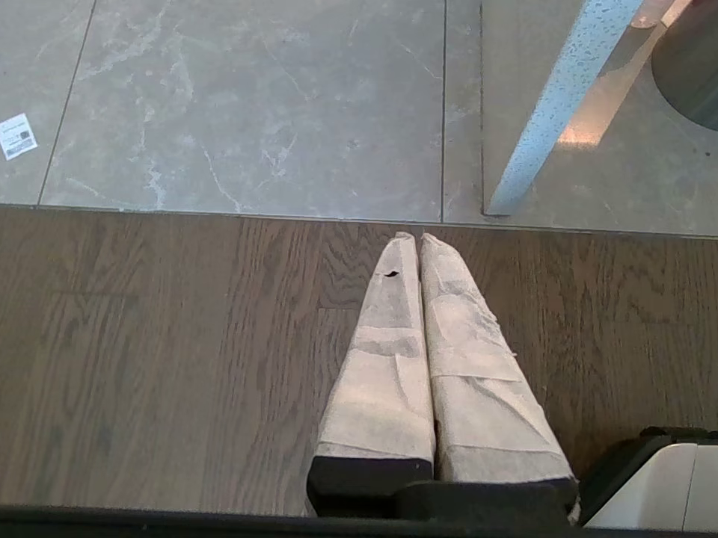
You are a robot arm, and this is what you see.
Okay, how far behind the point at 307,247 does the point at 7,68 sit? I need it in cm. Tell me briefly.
Estimated 11.9 cm.
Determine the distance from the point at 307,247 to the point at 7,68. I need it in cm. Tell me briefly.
Approximately 63.0 cm.
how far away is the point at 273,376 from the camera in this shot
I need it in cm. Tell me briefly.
68.7 cm, roughly.
